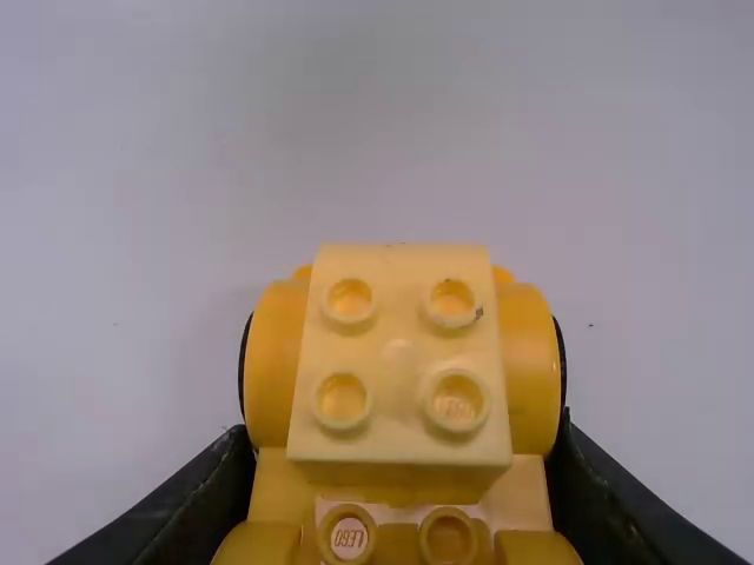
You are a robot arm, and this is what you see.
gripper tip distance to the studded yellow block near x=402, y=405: 2.9 cm
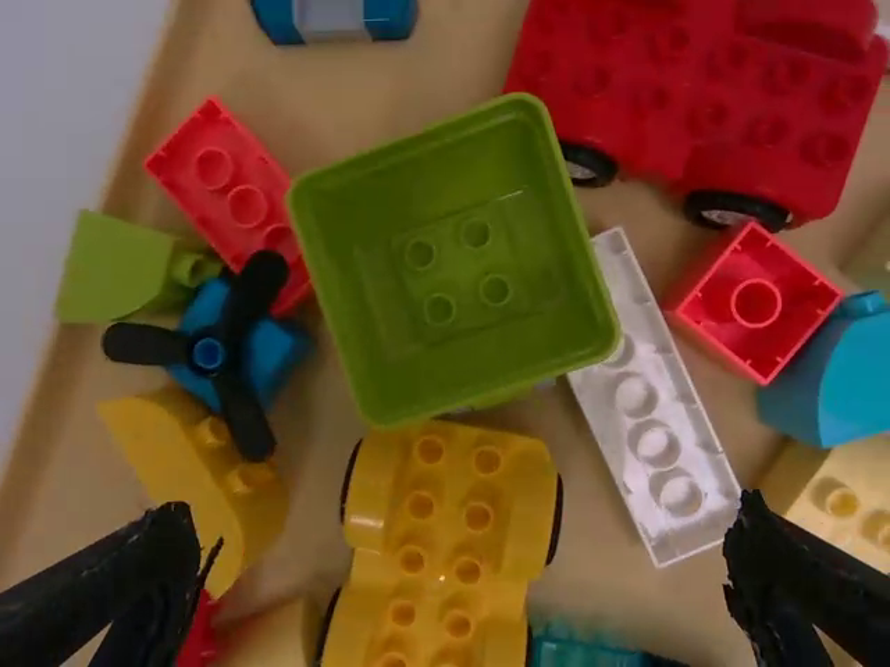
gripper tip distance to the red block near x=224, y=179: 13.3 cm
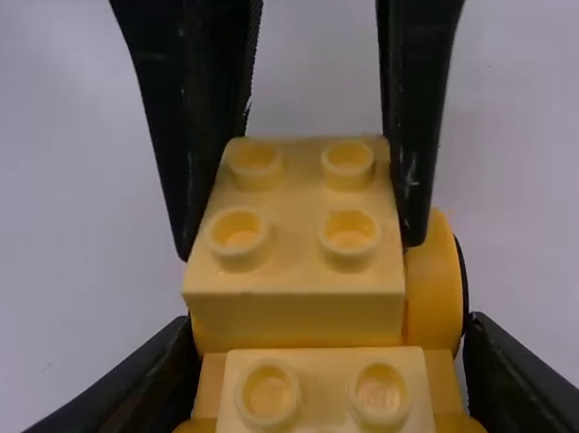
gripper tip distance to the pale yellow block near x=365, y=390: 3.2 cm
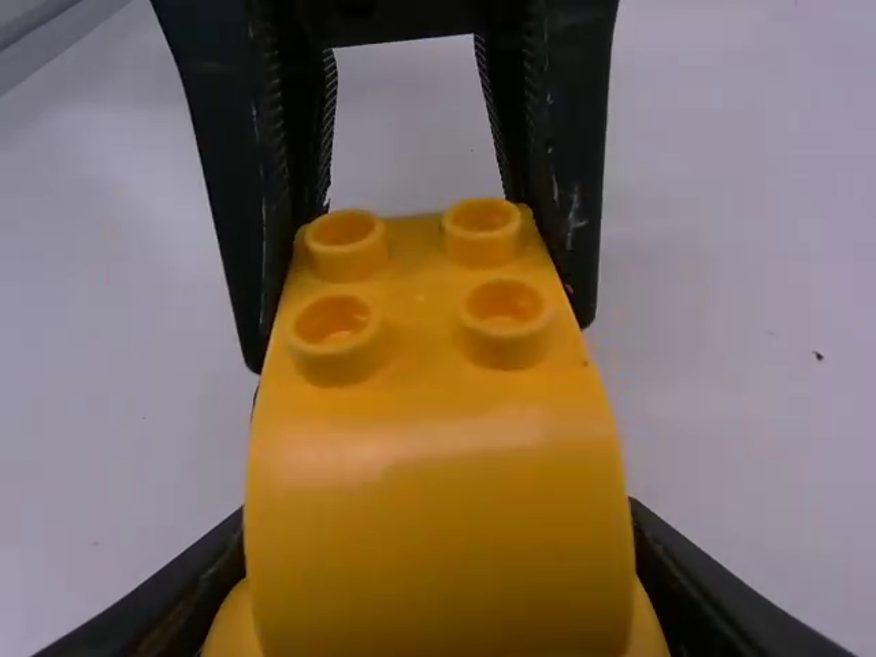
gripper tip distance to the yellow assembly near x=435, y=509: 4.2 cm
